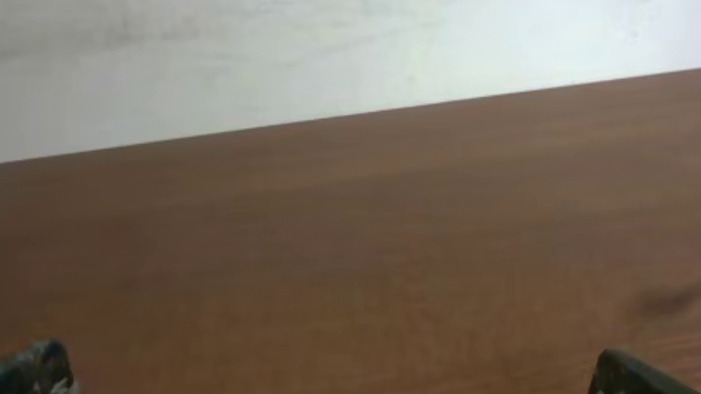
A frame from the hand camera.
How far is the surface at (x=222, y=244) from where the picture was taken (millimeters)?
433 millimeters

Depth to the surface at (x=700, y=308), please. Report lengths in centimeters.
32.9 centimeters

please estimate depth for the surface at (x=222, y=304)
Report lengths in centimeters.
37.2 centimeters

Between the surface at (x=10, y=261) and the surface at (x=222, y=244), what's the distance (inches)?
7.0 inches

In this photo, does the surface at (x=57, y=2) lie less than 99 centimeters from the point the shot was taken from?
yes

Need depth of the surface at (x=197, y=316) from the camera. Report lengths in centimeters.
36.5 centimeters

